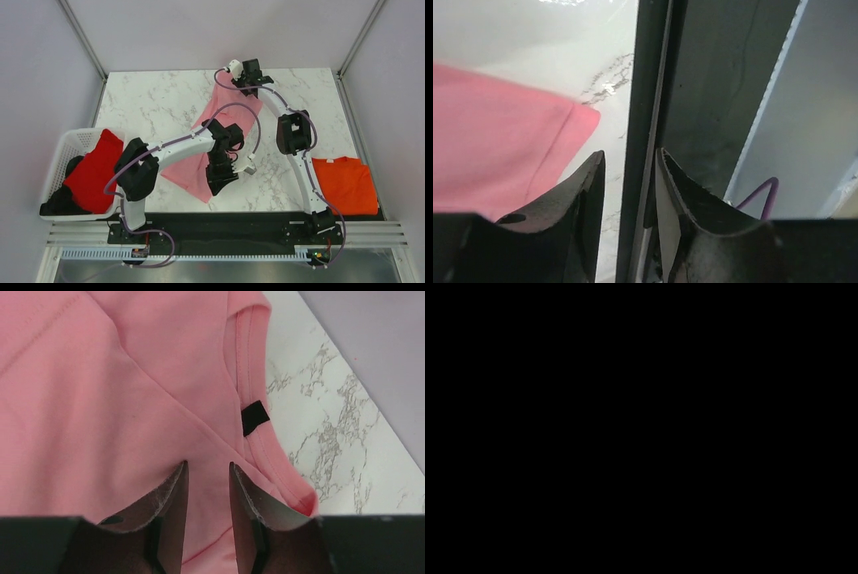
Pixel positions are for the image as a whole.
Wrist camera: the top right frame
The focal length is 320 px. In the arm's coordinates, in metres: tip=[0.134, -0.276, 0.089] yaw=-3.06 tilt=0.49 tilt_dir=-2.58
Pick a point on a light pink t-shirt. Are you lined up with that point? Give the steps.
Light pink t-shirt: pixel (449, 141)
Where the gripper would land: (575, 75)
Offset right in the picture: about -0.084 m
Offset up in the picture: about -0.023 m
Picture right, in the arm's axes = (cos(yaw), sin(yaw)) = (cos(-3.06), sin(-3.06)) = (-0.997, -0.082)
Picture up, in the arm's axes = (-sin(yaw), cos(yaw)) = (0.082, -0.997)
Move = offset right * picture right + offset up * picture up = -0.084 * (-0.997, -0.082) + (-0.023) * (0.082, -0.997) = (0.082, 0.030) m
Target = tip + move = (0.134, -0.276) + (0.082, 0.030) = (0.216, -0.246) m
Length of the move = sqrt(0.082^2 + 0.030^2) = 0.087 m
Lined up (within 0.02 m)? 0.087 >= 0.02, so no
